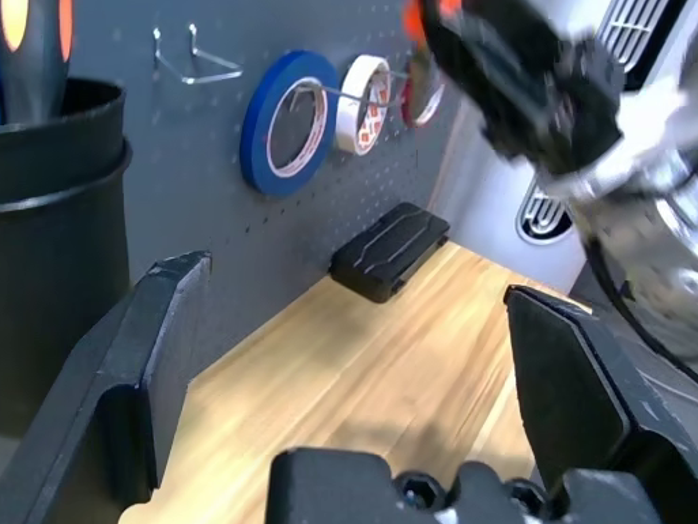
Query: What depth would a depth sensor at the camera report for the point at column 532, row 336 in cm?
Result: approximately 10.8cm
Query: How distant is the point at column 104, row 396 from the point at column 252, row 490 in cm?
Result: approximately 37.2cm
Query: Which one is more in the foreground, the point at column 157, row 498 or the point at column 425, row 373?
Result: the point at column 157, row 498
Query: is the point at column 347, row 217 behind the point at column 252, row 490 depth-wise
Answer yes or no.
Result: yes
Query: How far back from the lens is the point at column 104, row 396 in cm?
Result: approximately 7.6cm
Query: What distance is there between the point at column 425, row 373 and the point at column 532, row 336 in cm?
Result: approximately 43.8cm
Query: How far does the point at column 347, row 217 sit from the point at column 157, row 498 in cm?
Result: approximately 33.7cm
